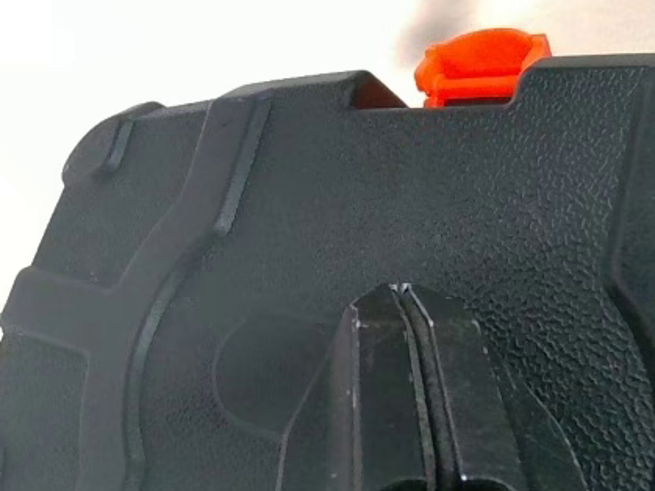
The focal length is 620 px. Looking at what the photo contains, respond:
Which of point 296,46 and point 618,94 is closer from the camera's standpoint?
point 618,94

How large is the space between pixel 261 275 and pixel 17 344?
0.298 ft

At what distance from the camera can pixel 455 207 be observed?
0.11 metres

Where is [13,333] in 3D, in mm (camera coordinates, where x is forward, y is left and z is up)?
(183, 93, -26)

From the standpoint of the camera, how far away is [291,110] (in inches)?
5.91

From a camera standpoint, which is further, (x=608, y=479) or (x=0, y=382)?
(x=0, y=382)

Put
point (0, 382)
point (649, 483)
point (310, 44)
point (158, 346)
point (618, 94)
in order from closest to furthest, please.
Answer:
point (649, 483)
point (618, 94)
point (158, 346)
point (0, 382)
point (310, 44)

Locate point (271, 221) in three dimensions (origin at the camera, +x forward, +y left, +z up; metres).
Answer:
(0.141, 0.013, 0.005)

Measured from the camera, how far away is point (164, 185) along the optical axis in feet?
0.55

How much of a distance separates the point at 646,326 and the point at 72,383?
5.38 inches

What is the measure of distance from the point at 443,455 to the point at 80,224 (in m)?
0.15

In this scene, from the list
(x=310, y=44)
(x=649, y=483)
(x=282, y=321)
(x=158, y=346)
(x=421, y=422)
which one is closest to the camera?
(x=421, y=422)

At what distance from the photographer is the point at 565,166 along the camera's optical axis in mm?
104

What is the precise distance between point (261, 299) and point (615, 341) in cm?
7.1

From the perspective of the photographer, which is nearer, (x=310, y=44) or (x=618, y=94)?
(x=618, y=94)

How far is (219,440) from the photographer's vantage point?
4.99 inches

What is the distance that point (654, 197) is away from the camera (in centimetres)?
9.5

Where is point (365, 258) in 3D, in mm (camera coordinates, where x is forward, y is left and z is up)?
(118, -7, -3)

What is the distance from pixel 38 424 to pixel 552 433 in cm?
14.6

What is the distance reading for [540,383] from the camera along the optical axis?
3.82 inches

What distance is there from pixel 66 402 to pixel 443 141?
11.6cm

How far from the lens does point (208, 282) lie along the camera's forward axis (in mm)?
145

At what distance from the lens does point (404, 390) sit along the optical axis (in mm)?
67
